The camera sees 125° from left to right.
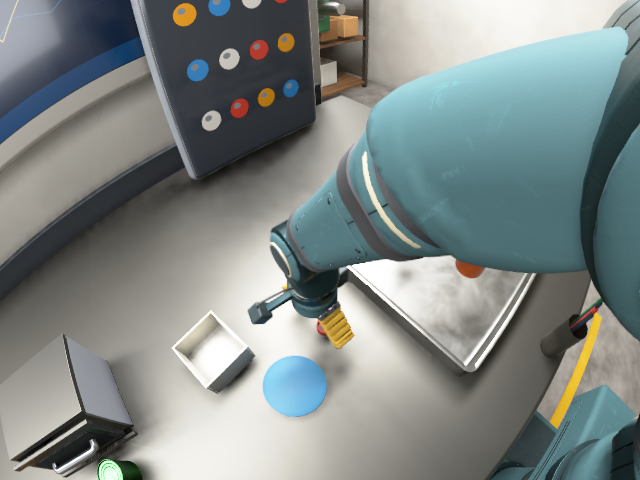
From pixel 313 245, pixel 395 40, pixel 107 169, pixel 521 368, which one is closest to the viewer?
pixel 313 245

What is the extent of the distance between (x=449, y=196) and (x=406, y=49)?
349.6 cm

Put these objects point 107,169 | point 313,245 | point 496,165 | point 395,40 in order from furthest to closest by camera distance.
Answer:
point 395,40, point 107,169, point 313,245, point 496,165

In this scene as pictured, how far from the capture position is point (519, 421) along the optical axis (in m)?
0.368

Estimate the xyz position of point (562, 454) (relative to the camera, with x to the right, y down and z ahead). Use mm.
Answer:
(388, 343, 264)

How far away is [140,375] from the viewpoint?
458 millimetres

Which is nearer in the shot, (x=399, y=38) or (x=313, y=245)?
(x=313, y=245)

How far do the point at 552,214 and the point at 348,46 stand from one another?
4.129 metres

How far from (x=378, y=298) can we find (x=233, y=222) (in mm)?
394

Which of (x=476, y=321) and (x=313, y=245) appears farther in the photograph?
(x=476, y=321)

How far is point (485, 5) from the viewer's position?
68.44 inches

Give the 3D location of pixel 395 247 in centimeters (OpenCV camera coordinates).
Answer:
(3.7, 0.4, 13.9)

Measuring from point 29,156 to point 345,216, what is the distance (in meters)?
0.877

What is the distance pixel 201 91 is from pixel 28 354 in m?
0.836

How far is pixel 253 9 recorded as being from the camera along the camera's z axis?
1.864ft

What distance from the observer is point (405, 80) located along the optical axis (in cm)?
300.1

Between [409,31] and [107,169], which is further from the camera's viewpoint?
[409,31]

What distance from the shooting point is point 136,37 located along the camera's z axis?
46.3 cm

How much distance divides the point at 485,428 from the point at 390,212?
49.2 centimetres

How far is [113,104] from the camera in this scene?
60.1 cm

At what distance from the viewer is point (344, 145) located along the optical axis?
0.885 metres

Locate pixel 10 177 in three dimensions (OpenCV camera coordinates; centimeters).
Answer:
(-83.8, -16.9, 46.5)

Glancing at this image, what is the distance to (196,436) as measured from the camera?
39.3 cm
